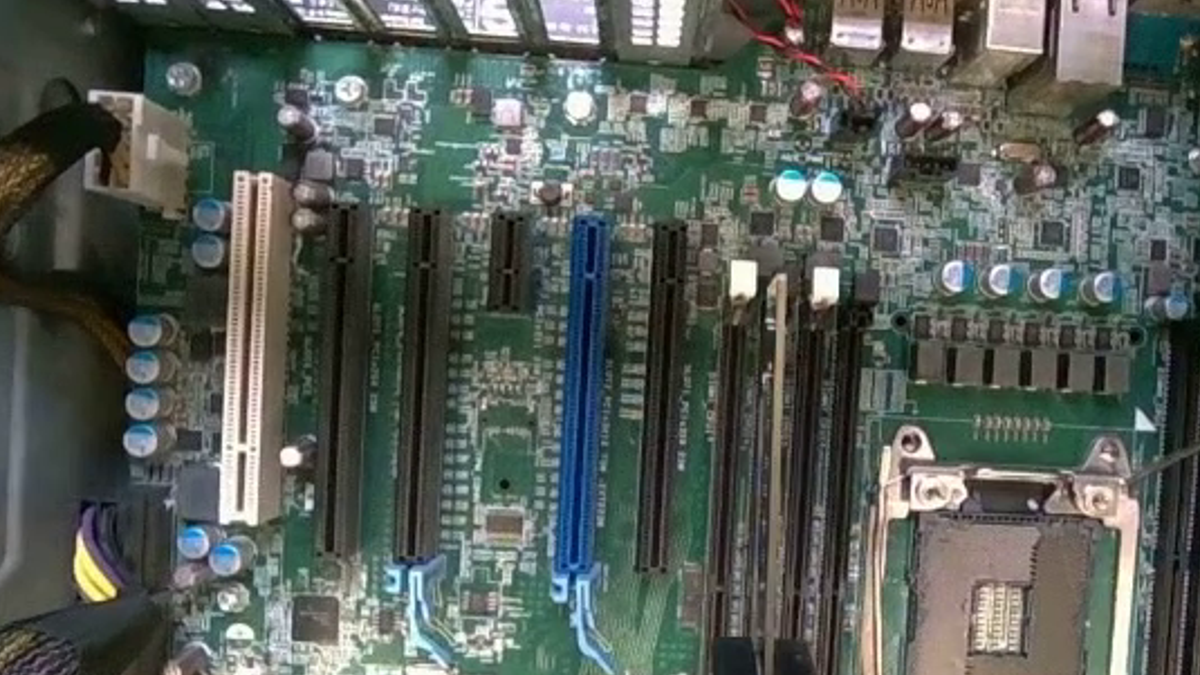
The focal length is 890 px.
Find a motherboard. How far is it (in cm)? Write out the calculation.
Pixel: (552, 375)
Endpoints: (133, 459), (1162, 435)
Span in pixels = √((1162 − 133)² + (459 − 435)²) = 1029 px
Actual span ≈ 27.3 cm
Distance from the camera = focal length × actual span ÷ span in pixels = 890 × 27.3 ÷ 1029 = 23.6 cm
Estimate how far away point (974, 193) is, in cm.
23.7
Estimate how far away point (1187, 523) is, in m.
0.240
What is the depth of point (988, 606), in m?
0.239
